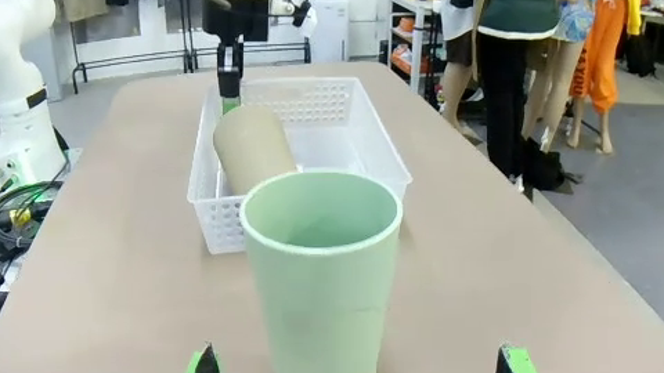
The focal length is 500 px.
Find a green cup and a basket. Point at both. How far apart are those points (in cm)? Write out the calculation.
Green cup: at (324, 293), depth ~ 24.6 cm
Basket: at (375, 147), depth ~ 58.7 cm
Offset in the image plane ~ 12.0 cm
Depth offset = 58.7 - 24.6 = 34.1 cm
Distance = sqrt(offset in the image plane**2 + depth offset**2) = sqrt(12.0**2 + 34.1**2) = 36.1 cm
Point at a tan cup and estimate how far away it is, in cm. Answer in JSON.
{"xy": [249, 144], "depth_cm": 50.8}
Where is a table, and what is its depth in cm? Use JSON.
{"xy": [121, 279], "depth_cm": 44.6}
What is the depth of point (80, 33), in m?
3.466
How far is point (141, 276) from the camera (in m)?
0.451
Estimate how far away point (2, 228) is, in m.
0.723
